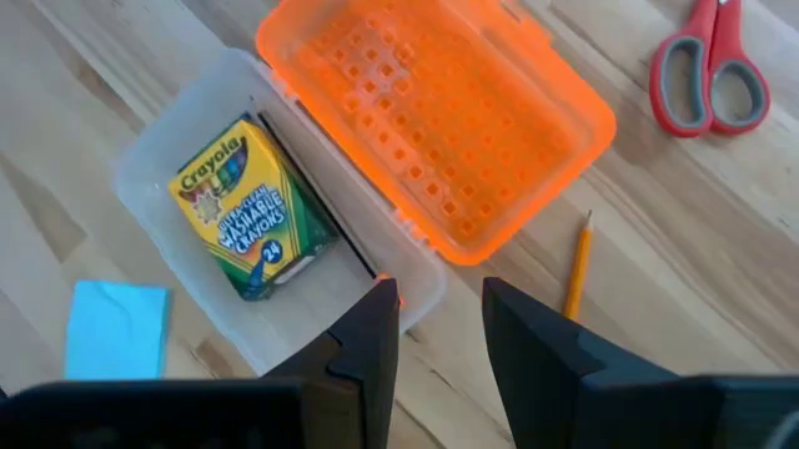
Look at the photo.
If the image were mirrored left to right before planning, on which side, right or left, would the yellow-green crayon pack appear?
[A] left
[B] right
B
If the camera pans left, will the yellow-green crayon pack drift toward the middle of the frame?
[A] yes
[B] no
A
